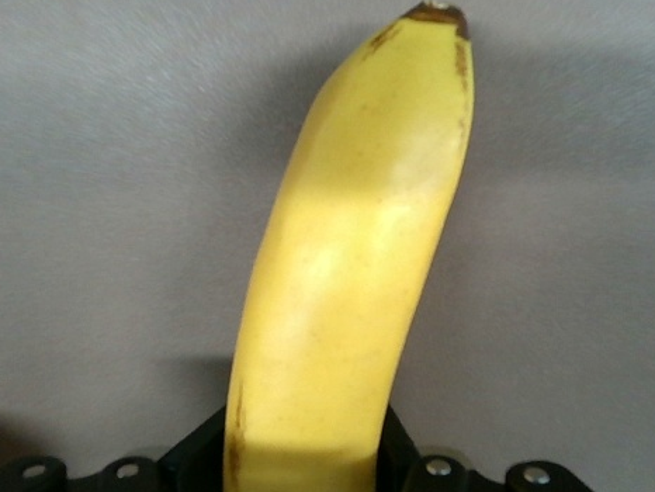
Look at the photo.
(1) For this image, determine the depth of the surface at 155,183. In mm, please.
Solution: 153 millimeters.
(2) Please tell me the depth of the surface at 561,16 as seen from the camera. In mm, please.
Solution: 137 millimeters.
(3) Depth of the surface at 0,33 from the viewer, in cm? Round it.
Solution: 14 centimeters.
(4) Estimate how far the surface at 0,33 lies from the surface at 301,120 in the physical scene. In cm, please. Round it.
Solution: 8 centimeters.
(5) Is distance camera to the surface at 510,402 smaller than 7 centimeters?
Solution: No.
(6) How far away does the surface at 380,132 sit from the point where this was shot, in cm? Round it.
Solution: 11 centimeters.
